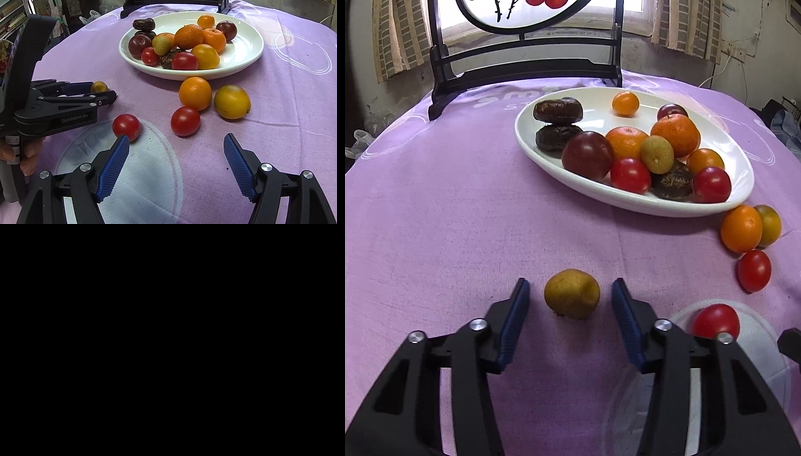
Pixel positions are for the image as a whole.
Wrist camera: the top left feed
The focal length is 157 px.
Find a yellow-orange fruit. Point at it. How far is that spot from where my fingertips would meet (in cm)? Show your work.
Where the fingertips would meet: pixel (178, 138), depth ~ 12.9 cm
Yellow-orange fruit: pixel (231, 101), depth ~ 15.2 cm
Forward = object depth - fingertip depth = 15.2 - 12.9 = 2.3 cm
Right of the fingertips ~ 5.4 cm
Down from the fingertips ~ -3.0 cm
Straight-line distance = sqrt(forward**2 + right**2 + down**2) = sqrt(2.3**2 + 5.4**2 + (-3.0)**2) = 6.6 cm
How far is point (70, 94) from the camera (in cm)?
18.7
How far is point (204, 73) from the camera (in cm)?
17.2
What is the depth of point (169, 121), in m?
0.17
